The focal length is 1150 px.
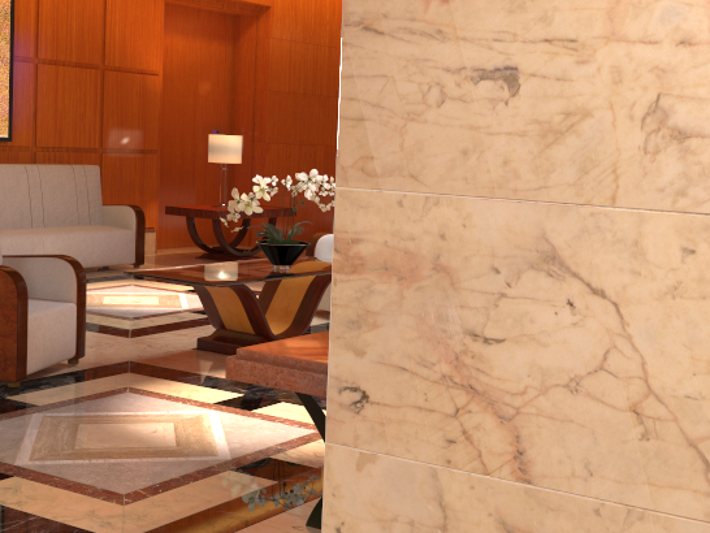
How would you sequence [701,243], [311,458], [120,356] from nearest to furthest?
[701,243], [311,458], [120,356]

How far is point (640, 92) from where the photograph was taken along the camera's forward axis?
2.22 meters

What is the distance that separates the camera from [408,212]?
2549mm

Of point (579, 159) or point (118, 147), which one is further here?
point (118, 147)

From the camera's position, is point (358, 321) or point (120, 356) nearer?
point (358, 321)

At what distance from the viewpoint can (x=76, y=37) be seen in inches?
432

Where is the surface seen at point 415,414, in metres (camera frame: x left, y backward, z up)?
(-0.14, -2.58, -0.33)

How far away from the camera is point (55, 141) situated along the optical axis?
10.9 meters

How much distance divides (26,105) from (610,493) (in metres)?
9.17

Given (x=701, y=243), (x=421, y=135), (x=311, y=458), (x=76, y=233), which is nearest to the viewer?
(x=701, y=243)

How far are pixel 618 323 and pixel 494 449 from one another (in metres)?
0.40

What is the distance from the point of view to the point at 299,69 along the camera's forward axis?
13555 mm

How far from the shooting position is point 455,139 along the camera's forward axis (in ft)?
8.10

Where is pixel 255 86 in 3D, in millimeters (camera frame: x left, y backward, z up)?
(1129, -13231, 2060)

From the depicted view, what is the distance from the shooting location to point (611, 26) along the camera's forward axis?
7.37 feet

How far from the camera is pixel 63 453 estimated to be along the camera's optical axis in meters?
4.75

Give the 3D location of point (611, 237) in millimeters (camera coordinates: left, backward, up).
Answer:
(-515, -2280, 58)

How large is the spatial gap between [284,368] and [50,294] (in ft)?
10.0

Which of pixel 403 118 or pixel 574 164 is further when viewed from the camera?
pixel 403 118

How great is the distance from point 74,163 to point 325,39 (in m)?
4.02

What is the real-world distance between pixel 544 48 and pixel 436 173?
14.3 inches

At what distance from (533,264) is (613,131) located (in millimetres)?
324

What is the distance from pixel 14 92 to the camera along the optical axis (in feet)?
34.4
